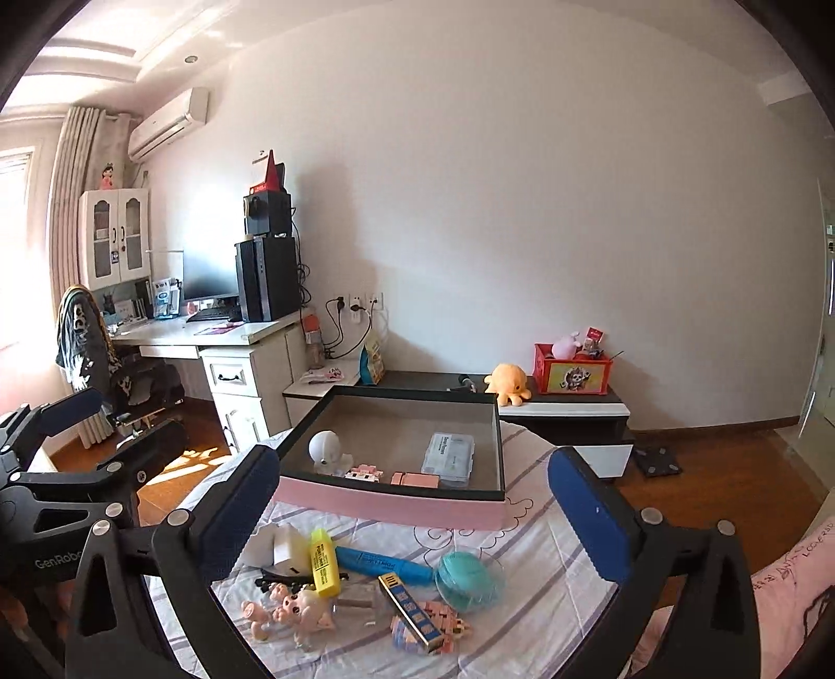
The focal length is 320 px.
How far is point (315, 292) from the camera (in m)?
1.593
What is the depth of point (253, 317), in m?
1.313
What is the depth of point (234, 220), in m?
1.550
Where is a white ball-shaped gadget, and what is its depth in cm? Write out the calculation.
Position in the image: (326, 448)
Edge pixels: (308, 448), (341, 448)
Apparent size = 341 - 308 = 33 px
Real size: about 4.1 cm
Distance from the camera = focal length * real size / apparent size = 320 * 4.1 / 33 = 39.8 cm
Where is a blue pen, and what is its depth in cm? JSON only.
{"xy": [360, 562], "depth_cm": 26.9}
